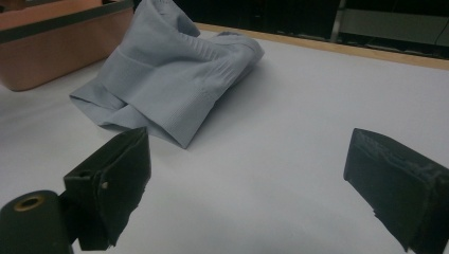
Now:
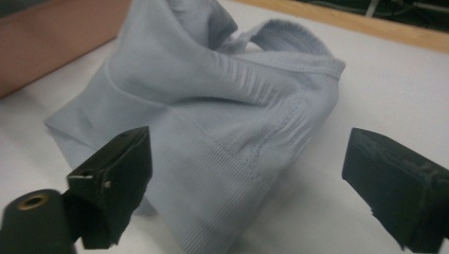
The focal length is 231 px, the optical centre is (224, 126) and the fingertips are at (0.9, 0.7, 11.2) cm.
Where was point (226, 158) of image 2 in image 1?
[186, 81]
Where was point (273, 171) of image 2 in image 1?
[212, 88]
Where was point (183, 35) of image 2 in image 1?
[162, 21]
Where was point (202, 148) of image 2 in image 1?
[173, 79]
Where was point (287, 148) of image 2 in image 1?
[221, 79]
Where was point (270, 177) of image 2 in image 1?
[210, 90]
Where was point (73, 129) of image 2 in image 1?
[91, 96]
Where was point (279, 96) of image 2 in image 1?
[217, 56]
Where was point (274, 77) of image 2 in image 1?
[213, 46]
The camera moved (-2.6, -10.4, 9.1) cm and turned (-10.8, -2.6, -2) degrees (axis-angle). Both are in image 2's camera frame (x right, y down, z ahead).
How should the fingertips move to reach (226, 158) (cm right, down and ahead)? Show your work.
Match in image 1: (186, 81)
Lens distortion: small
With the camera's turn undone = (186, 81) rotated by (10.8, 2.6, 2) degrees = (197, 33)
Disparity in y = 33 − 158 = -125 px
Pixels from centre = 33 − 126 = -93 px
Depth = (focal length × move down − pixels from centre × move ahead) ÷ disparity = (231 × (-10.4) − (-93) × 9.1) ÷ (-125) = (-2402.4 − (-846.3)) ÷ (-125) = -1556.1 ÷ (-125) = 12.4 cm
Right of the camera = (x − centre x) × depth ÷ focal length = (226 − 224) × 12.4 ÷ 231 = 0.1 cm
Down from the camera = (y − centre y) × depth ÷ focal length = (158 − 126) × 12.4 ÷ 231 = 1.7 cm
From the fingertips = (right, down, depth) − fingertips = (0.1, 1.7, 12.4) − (0.9, 0.7, 11.2) = (-0.8, 1.0, 1.2) cm
Between the fingers? maybe
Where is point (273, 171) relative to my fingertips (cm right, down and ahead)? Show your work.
Match in image 1: (212, 88)
Lens distortion: small
With the camera's turn undone = (212, 88) rotated by (10.8, 2.6, 2) degrees = (224, 41)
Disparity in y = 41 − 171 = -130 px
Pixels from centre = 41 − 126 = -85 px
Depth = (focal length × move down − pixels from centre × move ahead) ÷ disparity = (231 × (-10.4) − (-85) × 9.1) ÷ (-130) = (-2402.4 − (-773.5)) ÷ (-130) = -1628.9 ÷ (-130) = 12.5 cm
Right of the camera = (x − centre x) × depth ÷ focal length = (273 − 224) × 12.5 ÷ 231 = 2.7 cm
Down from the camera = (y − centre y) × depth ÷ focal length = (171 − 126) × 12.5 ÷ 231 = 2.4 cm
From the fingertips = (right, down, depth) − fingertips = (2.7, 2.4, 12.5) − (0.9, 0.7, 11.2) = (1.8, 1.7, 1.3) cm
Between the fingers? no
